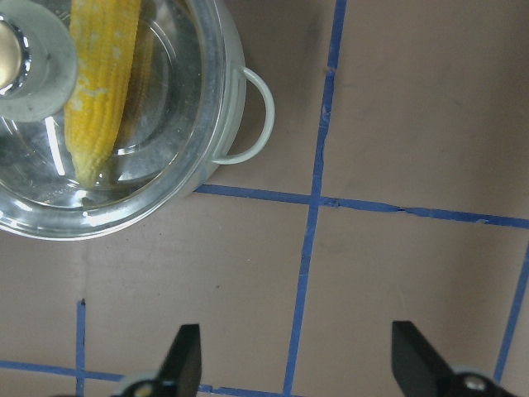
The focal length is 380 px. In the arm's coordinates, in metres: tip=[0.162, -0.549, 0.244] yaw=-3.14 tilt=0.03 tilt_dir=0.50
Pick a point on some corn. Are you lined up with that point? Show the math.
Corn: at (100, 92)
Spot straight below the gripper: (285, 222)
Gap right in the picture ~ -0.144 m
Gap up in the picture ~ 0.125 m
Picture right, in the arm's axes = (cos(yaw), sin(yaw)) = (cos(-3.14), sin(-3.14)) = (-1.000, -0.002)
Picture up, in the arm's axes = (-sin(yaw), cos(yaw)) = (0.002, -1.000)
Move = gap right * picture right + gap up * picture up = -0.144 * (-1.000, -0.002) + 0.125 * (0.002, -1.000) = (0.144, -0.125) m
Target = tip + move = (0.162, -0.549) + (0.144, -0.125) = (0.306, -0.674) m
Length of the move = sqrt(0.144**2 + (-0.125)**2) = 0.191 m
Lined up (within 0.02 m)? 0.191 >= 0.02, so no
